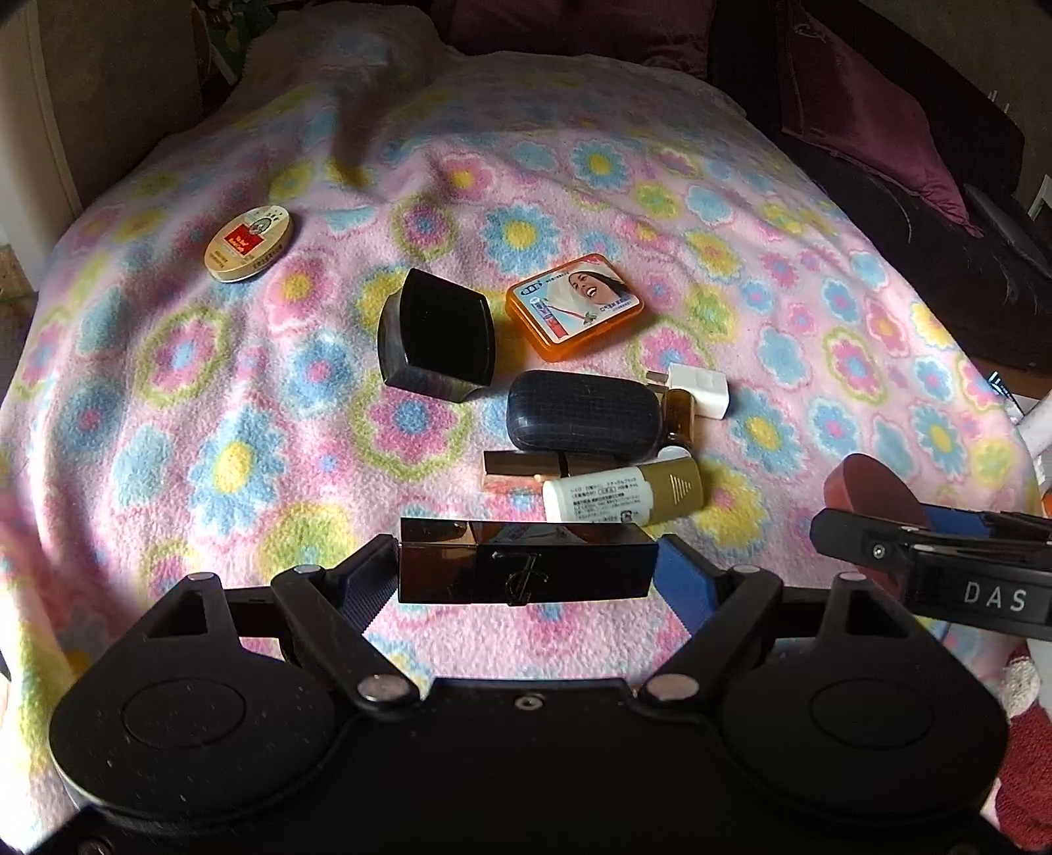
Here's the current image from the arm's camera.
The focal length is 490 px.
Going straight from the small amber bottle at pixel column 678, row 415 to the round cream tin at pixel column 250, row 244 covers 0.315 meters.
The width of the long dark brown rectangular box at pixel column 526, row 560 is 0.024 meters.
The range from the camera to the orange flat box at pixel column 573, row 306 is 0.309 meters.
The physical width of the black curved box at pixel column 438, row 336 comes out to 0.068 meters.
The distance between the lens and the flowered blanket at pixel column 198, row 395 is 0.244 meters.
